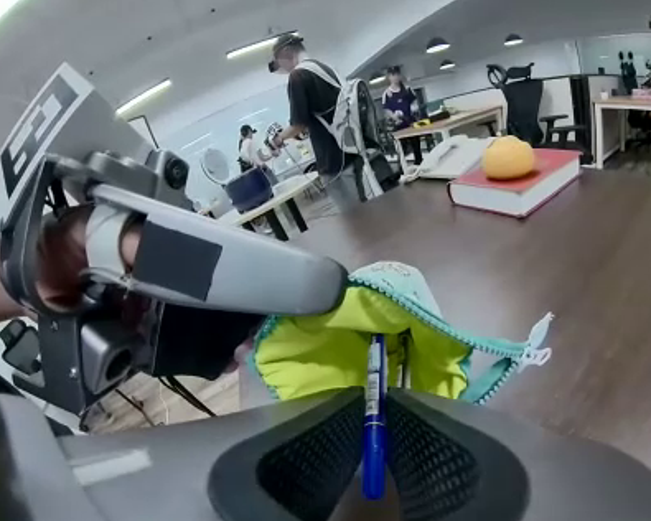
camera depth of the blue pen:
10.1 cm.
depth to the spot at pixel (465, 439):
5.5 cm.
